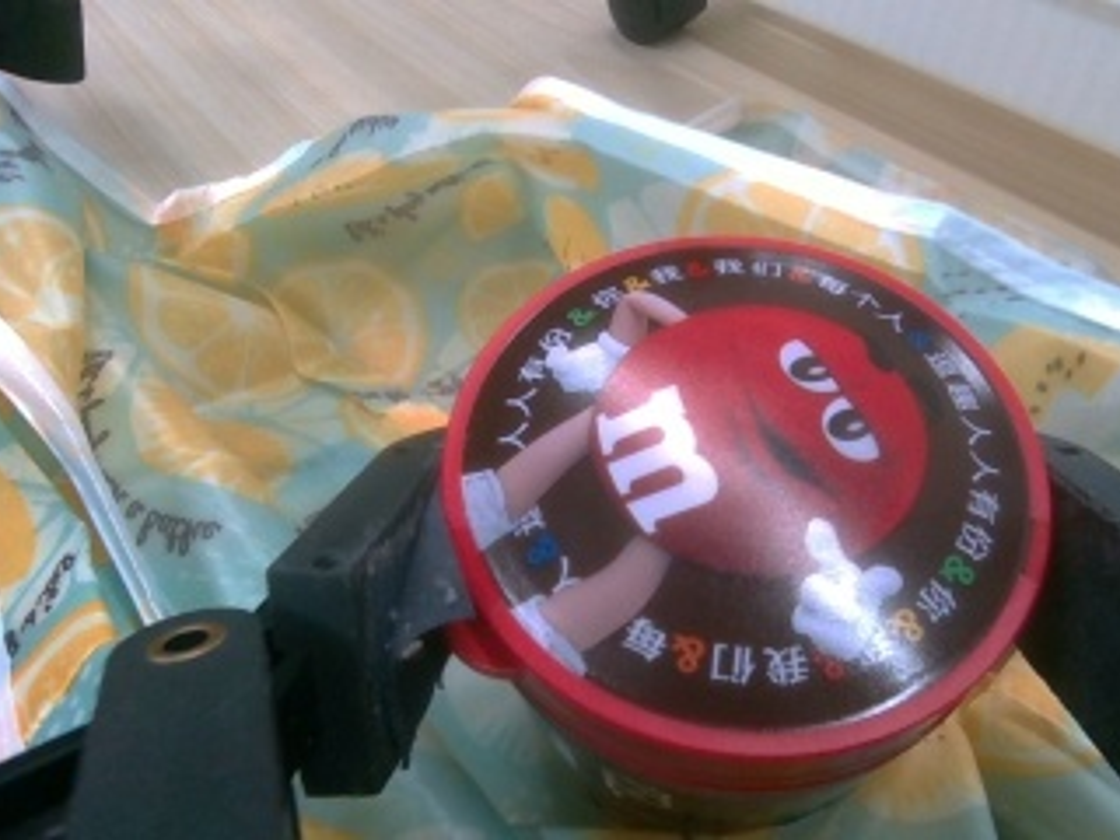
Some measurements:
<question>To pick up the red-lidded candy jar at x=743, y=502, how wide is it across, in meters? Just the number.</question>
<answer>0.060</answer>
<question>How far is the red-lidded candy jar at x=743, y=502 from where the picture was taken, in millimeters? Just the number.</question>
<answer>75</answer>
